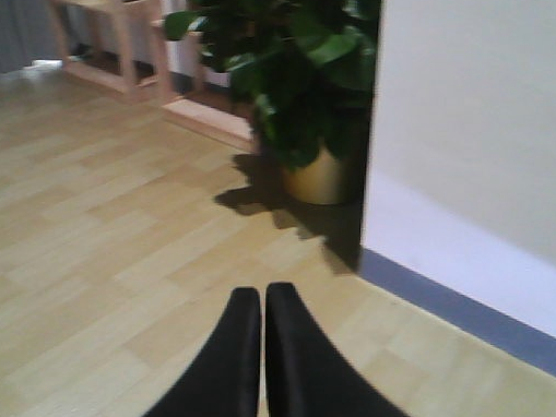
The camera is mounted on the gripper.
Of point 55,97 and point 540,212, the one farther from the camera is point 55,97.
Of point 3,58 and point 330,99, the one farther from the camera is point 3,58.
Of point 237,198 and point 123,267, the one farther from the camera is point 237,198.
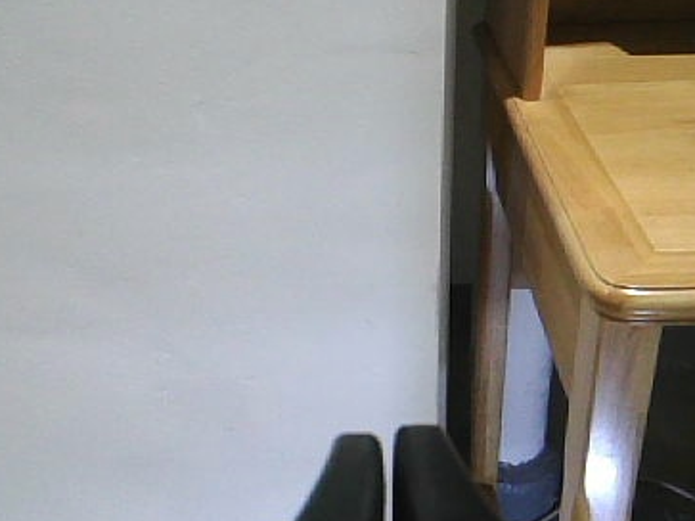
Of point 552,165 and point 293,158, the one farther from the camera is point 293,158.
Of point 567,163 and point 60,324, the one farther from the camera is point 60,324.
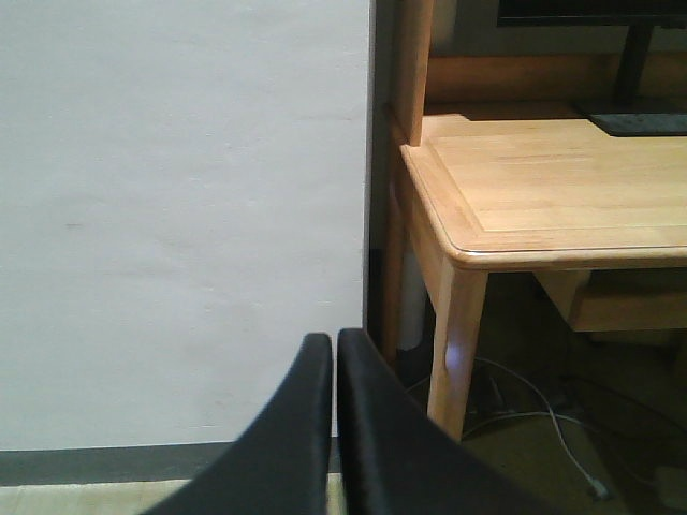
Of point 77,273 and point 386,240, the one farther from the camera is point 386,240.
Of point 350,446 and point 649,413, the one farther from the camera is point 649,413.
